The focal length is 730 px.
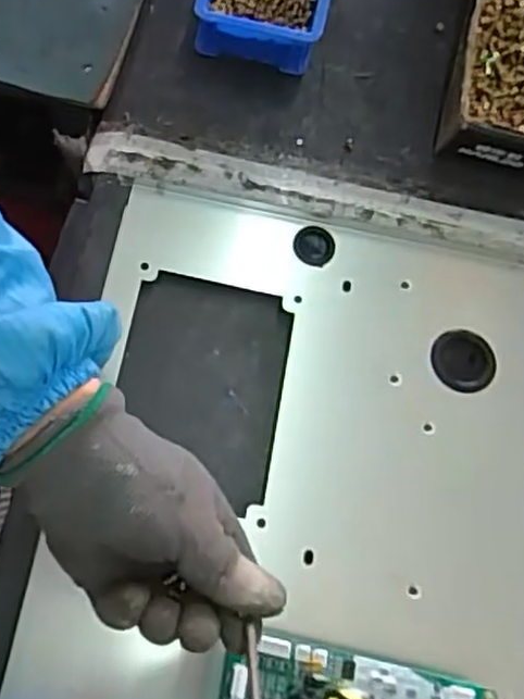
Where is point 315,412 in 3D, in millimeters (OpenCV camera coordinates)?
(33, 39, 522)

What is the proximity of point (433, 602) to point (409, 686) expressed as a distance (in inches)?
2.15

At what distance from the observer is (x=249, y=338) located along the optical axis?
1.736ft

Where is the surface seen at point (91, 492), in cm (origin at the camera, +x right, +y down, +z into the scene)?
(-7.9, 6.3, 33.9)

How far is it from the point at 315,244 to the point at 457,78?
163 millimetres

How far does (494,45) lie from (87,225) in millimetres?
345

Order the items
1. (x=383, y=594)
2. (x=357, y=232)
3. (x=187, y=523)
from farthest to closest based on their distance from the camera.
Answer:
(x=357, y=232) > (x=383, y=594) > (x=187, y=523)

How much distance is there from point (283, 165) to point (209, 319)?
0.463ft

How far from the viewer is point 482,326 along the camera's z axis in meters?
0.542

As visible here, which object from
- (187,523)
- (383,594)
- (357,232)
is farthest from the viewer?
(357,232)

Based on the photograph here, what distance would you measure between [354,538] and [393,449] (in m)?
0.063

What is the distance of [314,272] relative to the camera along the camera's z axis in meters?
0.536

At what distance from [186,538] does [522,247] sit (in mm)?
362

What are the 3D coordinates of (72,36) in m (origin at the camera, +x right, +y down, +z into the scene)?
(-0.159, -0.263, 0.570)

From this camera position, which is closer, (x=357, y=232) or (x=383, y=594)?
(x=383, y=594)

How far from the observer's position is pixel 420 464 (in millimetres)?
521

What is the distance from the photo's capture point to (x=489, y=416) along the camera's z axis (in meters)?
0.530

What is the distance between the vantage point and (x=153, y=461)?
0.353m

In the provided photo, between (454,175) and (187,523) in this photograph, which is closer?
(187,523)

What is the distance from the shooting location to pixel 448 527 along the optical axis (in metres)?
0.516

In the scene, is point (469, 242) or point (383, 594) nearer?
point (383, 594)

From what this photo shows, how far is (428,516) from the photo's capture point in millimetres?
515

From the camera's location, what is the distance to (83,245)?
52.5 centimetres
